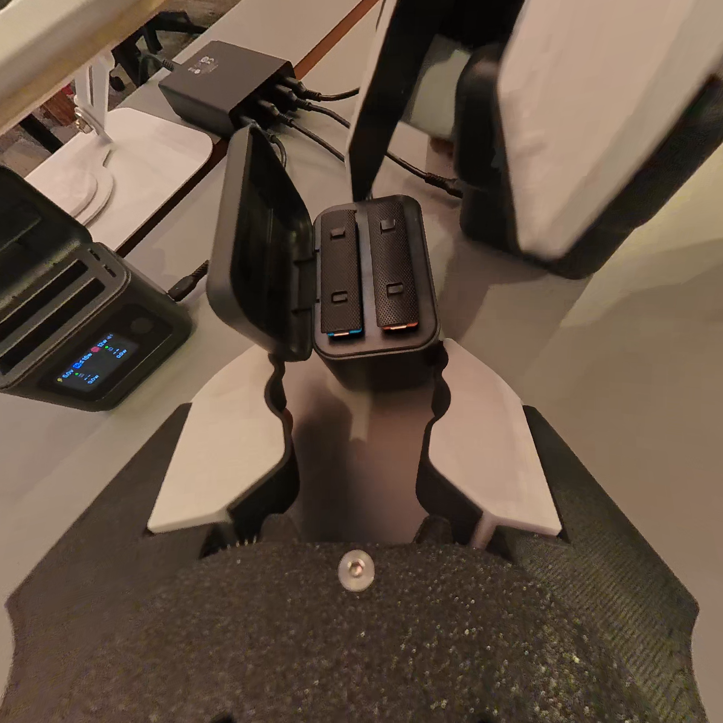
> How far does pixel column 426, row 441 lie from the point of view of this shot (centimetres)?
Roughly 7.8 cm
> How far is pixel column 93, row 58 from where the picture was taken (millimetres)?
Roughly 153 mm
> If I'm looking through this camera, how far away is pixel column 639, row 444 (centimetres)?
Roughly 12.5 cm
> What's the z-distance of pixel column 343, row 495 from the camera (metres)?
Roughly 0.138 m
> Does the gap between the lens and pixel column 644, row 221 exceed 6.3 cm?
Yes
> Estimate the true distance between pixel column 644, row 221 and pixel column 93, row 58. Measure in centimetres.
Roughly 26.8 cm
